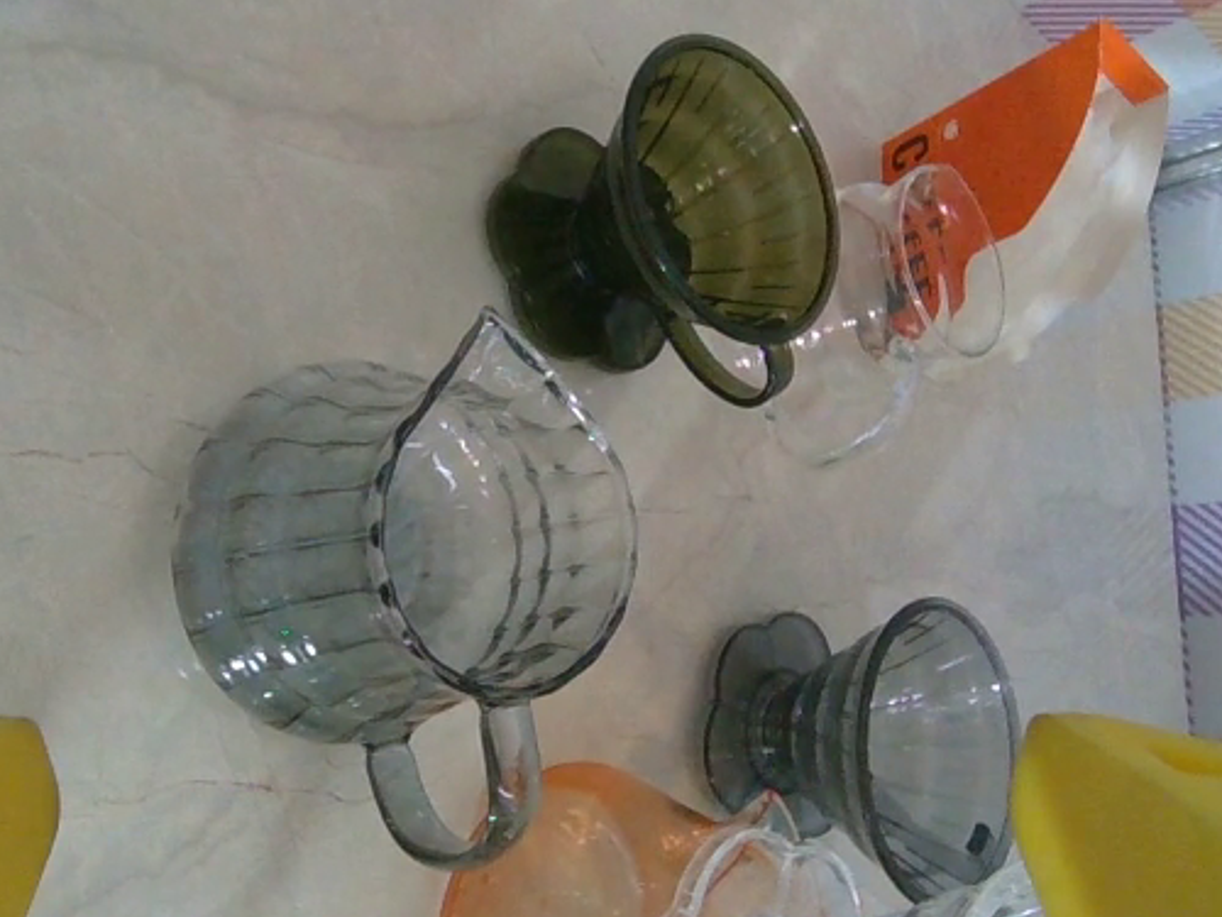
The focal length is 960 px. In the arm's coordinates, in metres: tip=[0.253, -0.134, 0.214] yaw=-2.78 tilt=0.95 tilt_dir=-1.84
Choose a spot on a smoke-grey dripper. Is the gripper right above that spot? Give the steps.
Smoke-grey dripper: at (905, 732)
Going straight down, the gripper lands at: (31, 701)
Offset right in the picture ≈ 0.315 m
Offset up in the picture ≈ -0.021 m
Picture right, in the arm's axes = (cos(yaw), sin(yaw)) = (cos(-2.78), sin(-2.78)) = (-0.935, -0.354)
Picture up, in the arm's axes = (-sin(yaw), cos(yaw)) = (0.354, -0.935)
Move = offset right × picture right + offset up × picture up = 0.315 × (-0.935, -0.354) + (-0.021) × (0.354, -0.935) = (-0.302, -0.092) m
Target = tip + move = (0.253, -0.134) + (-0.302, -0.092) = (-0.049, -0.226) m
Length of the move = √((-0.302)² + (-0.092)²) = 0.316 m
Lined up (within 0.02 m)? 0.316 ≥ 0.02, so no
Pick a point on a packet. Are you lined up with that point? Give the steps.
Packet: at (1027, 182)
Going straight down, the gripper lands at: (31, 701)
Offset right in the picture ≈ 0.373 m
Offset up in the picture ≈ 0.221 m
Picture right, in the arm's axes = (cos(yaw), sin(yaw)) = (cos(-2.78), sin(-2.78)) = (-0.935, -0.354)
Picture up, in the arm's axes = (-sin(yaw), cos(yaw)) = (0.354, -0.935)
Move = offset right × picture right + offset up × picture up = 0.373 × (-0.935, -0.354) + 0.221 × (0.354, -0.935) = (-0.271, -0.339) m
Target = tip + move = (0.253, -0.134) + (-0.271, -0.339) = (-0.018, -0.473) m
Length of the move = √((-0.271)² + (-0.339)²) = 0.434 m
Lined up (within 0.02 m)? 0.434 ≥ 0.02, so no
